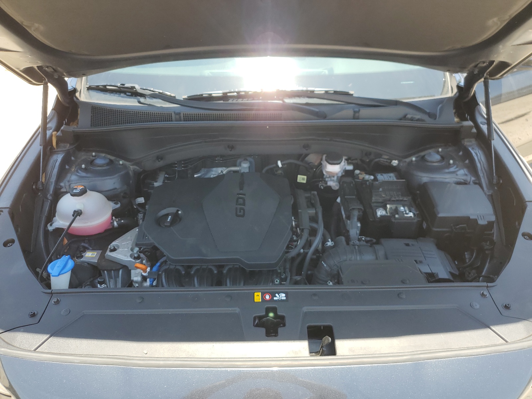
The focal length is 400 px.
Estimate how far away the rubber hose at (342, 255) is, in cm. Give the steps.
Endpoints: (311, 283), (382, 246)
Real span ≈ 21.4 cm
Span in the image = √((382 - 311)² + (283 - 246)²) = 80 px
Distance from the camera = focal length · real span / span in the image = 400 · 21.4 / 80 = 107.0 cm
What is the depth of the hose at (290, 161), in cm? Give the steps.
Endpoints: (262, 170), (311, 167)
Real span ≈ 16.8 cm
Span in the image = √((311 - 262)² + (170 - 167)²) = 49 px
Distance from the camera = focal length · real span / span in the image = 400 · 16.8 / 49 = 137.1 cm
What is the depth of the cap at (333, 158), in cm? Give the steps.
Endpoints: (324, 158), (343, 158)
Real span ≈ 6.4 cm
Span in the image = 343 - 324 = 19 px
Distance from the camera = focal length · real span / span in the image = 400 · 6.4 / 19 = 134.7 cm
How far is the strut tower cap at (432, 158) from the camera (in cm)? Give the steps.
Endpoints: (423, 158), (442, 158)
Real span ≈ 6.9 cm
Span in the image = 442 - 423 = 19 px
Distance from the camera = focal length · real span / span in the image = 400 · 6.9 / 19 = 145.3 cm
